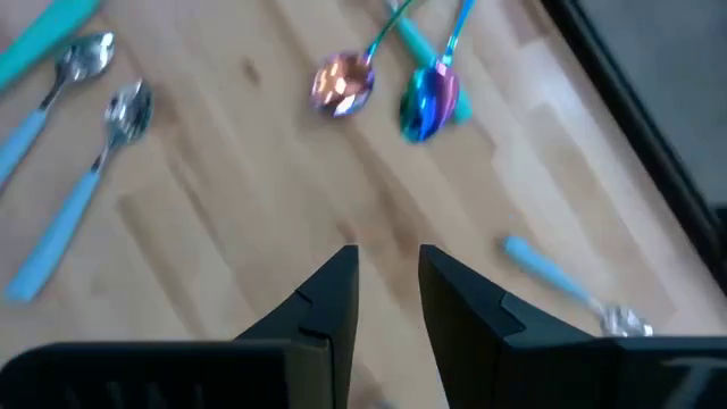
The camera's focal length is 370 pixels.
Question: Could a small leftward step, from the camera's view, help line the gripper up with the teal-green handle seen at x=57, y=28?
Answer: Yes.

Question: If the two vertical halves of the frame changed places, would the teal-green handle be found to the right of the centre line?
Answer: Yes.

